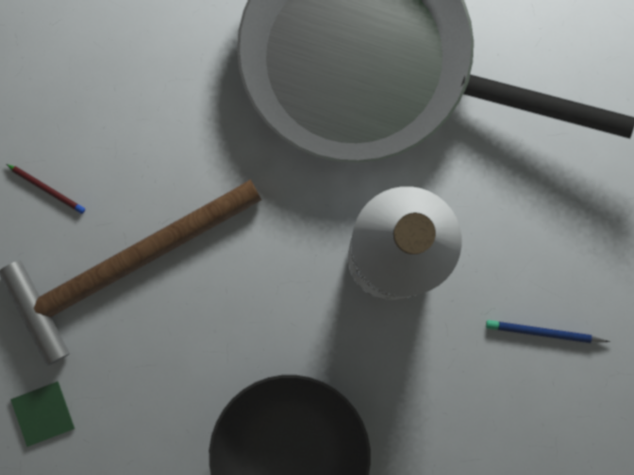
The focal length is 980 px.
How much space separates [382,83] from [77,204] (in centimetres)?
34.5

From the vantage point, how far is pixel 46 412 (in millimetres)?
1013

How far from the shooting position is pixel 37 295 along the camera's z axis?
1009 mm

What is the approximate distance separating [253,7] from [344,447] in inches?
18.08

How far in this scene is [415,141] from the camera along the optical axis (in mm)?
990

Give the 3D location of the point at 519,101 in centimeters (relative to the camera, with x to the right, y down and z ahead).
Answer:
(20.1, -13.5, 98.1)

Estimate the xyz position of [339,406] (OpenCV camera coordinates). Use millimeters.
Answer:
(22, 169, 983)

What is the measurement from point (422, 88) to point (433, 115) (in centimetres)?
4.1

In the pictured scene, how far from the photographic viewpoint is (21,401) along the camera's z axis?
3.326 ft

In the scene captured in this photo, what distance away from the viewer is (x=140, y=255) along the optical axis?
1.003 m

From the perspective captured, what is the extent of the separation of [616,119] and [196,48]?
1.429ft

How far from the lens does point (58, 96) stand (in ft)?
3.422

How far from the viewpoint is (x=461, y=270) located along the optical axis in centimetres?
102.2

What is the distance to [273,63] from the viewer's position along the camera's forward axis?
1038 mm

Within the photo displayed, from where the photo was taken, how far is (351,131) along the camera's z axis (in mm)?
1031

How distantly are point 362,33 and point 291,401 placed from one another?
393 mm

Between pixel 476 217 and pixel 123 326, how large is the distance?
386mm

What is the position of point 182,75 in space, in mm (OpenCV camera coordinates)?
(-143, -172, 1043)
